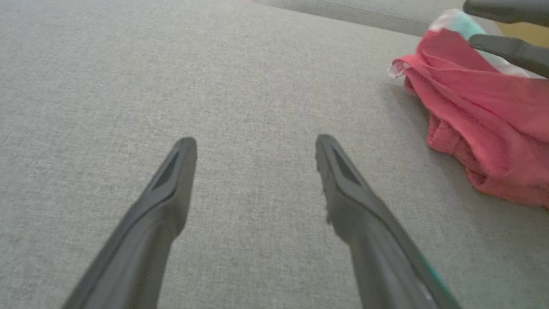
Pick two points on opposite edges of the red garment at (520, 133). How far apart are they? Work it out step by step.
Physical size: about 8.7 cm
Opposite edges: (490, 194), (548, 81)
Apparent size = sqrt((548 - 490)^2 + (194 - 81)^2) = 127 px
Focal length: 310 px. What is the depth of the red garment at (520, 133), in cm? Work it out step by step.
Depth = focal length * physical size / apparent size = 310 * 8.7 / 127 = 21.2 cm
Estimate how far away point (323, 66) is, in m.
0.31
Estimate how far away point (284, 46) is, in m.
0.33
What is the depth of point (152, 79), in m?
0.25
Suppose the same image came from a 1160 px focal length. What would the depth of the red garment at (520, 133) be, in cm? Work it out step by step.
Depth = focal length * physical size / apparent size = 1160 * 8.7 / 127 = 79.5 cm
